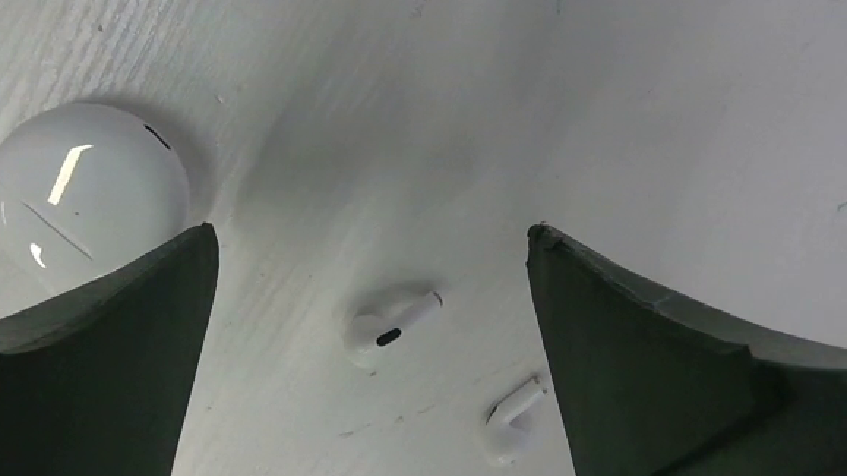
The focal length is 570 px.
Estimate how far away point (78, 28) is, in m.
0.146
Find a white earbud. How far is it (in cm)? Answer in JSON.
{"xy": [392, 324], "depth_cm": 17.1}
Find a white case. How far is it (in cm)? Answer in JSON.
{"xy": [88, 192], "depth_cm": 15.7}
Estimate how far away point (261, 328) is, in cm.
17.7
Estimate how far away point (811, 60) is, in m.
0.172
